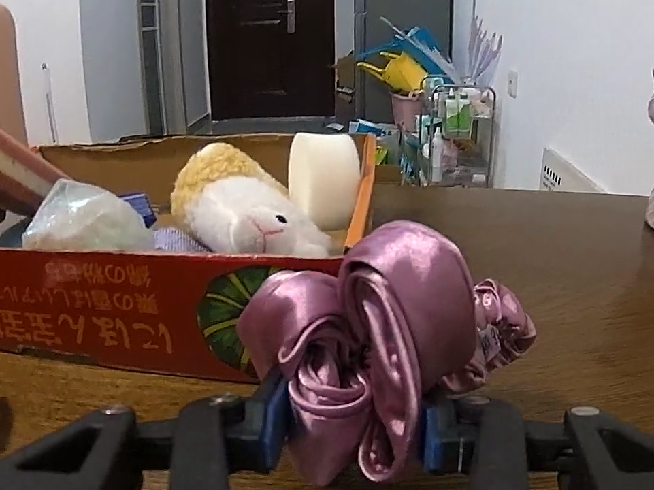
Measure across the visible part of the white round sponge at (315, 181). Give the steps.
Physical size ≈ 4.4 cm
Opposite edges: (287, 181), (360, 182)
Size in pixels = √((360 − 287)² + (182 − 181)²) = 73 px
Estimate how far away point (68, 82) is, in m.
2.289
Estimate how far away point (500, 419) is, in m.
0.089
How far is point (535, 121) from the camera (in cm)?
143.0
